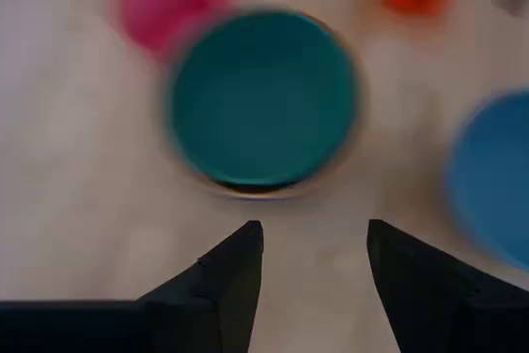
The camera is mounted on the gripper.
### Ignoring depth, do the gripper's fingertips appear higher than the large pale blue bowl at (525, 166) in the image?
no

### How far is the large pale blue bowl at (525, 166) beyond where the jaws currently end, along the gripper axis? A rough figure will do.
~8 inches

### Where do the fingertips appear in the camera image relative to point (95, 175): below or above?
below

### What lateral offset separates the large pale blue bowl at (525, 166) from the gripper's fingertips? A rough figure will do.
right 9 inches

